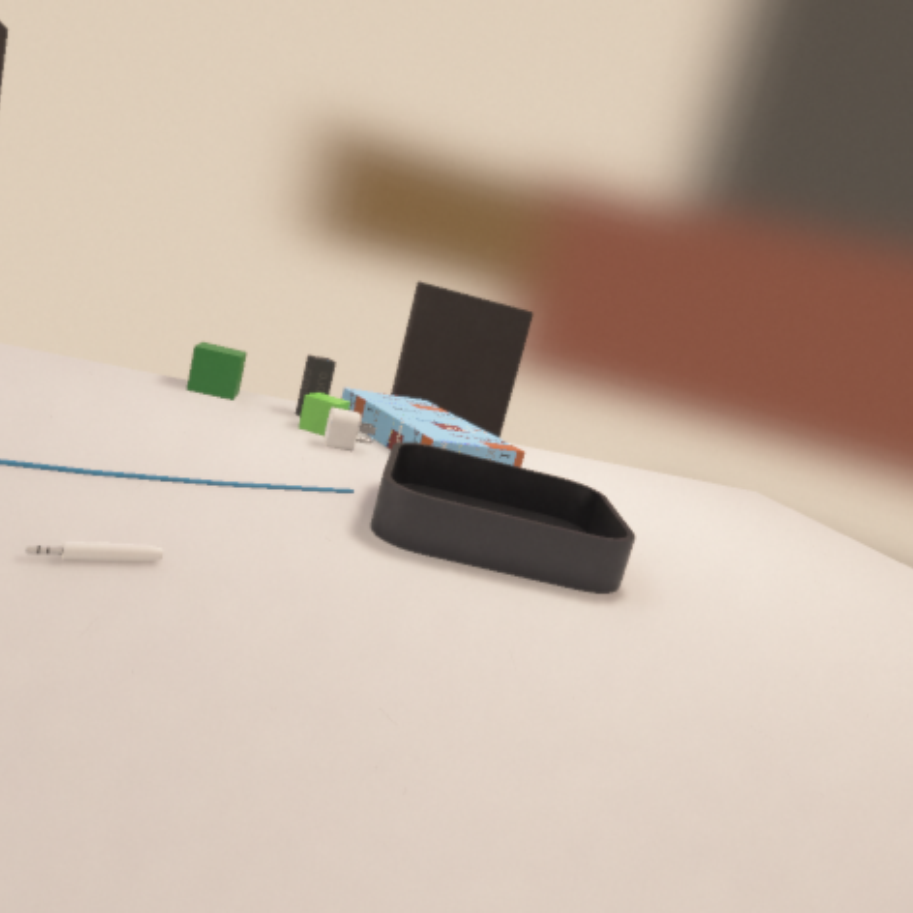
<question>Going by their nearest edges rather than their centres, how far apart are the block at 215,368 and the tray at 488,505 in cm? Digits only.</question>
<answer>24</answer>
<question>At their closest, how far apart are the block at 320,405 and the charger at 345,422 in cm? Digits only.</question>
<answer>2</answer>
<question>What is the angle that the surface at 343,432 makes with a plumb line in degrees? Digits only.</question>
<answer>0</answer>
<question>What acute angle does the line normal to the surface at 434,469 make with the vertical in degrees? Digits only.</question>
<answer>90</answer>
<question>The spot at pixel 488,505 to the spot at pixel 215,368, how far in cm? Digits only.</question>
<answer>32</answer>
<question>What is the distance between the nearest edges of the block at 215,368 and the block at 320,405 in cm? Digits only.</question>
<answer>8</answer>
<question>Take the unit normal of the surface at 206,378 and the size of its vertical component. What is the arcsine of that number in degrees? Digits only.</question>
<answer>0</answer>
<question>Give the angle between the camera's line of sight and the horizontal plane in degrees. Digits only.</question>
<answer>12</answer>
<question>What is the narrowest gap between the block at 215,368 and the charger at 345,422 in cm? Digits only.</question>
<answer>13</answer>
